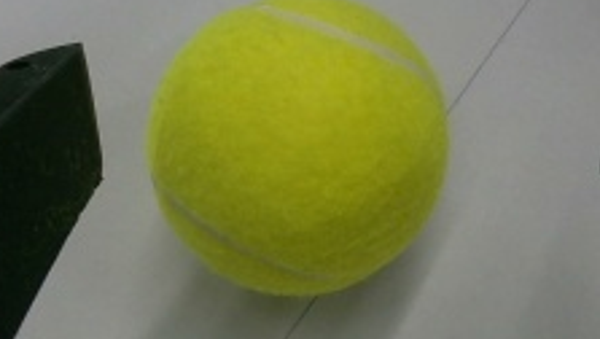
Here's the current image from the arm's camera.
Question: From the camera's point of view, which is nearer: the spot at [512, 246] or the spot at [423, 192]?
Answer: the spot at [423, 192]

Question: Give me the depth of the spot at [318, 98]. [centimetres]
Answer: roughly 10.2 centimeters

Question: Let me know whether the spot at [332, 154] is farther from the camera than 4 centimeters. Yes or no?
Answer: yes

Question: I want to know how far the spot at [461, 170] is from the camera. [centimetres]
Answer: roughly 17.2 centimeters

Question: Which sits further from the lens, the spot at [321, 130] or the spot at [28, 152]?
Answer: the spot at [321, 130]

